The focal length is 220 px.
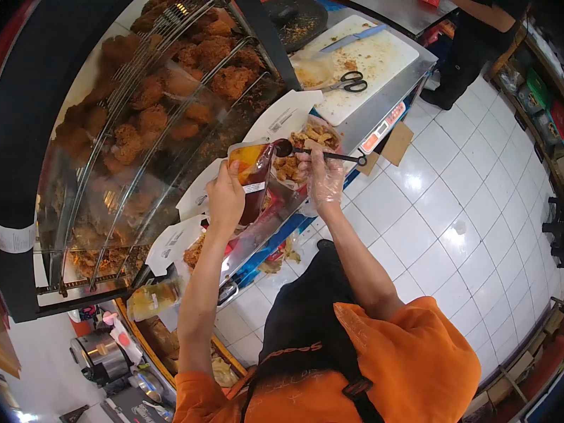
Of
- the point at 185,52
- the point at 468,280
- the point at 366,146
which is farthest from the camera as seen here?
the point at 468,280

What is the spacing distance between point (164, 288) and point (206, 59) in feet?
2.359

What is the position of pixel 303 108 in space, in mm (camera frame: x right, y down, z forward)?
(55, -259, 496)

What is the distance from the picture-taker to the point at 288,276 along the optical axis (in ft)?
5.065

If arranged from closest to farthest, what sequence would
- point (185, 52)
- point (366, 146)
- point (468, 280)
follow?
point (185, 52) → point (366, 146) → point (468, 280)

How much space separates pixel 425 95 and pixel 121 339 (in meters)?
2.723

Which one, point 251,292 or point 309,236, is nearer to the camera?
point 309,236

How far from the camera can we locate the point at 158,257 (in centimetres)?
56.2

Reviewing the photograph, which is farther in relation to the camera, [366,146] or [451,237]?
[451,237]

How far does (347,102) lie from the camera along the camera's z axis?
1.792 feet

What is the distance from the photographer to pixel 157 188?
478 millimetres

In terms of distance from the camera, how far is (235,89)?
1.336 ft

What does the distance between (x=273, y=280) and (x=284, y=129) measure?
1.302 meters

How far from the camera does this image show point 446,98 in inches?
42.82

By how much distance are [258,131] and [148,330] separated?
1.792 m

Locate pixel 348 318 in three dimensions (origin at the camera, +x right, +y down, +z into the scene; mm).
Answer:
(108, 171, 304)

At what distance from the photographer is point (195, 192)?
20.07 inches

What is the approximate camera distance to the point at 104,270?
1.765ft

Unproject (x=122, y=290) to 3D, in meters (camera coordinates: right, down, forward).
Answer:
(-0.586, 0.291, 0.597)

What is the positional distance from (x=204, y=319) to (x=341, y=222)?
0.320 meters

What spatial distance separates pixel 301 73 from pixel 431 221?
1238mm

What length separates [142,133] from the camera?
1.060 feet
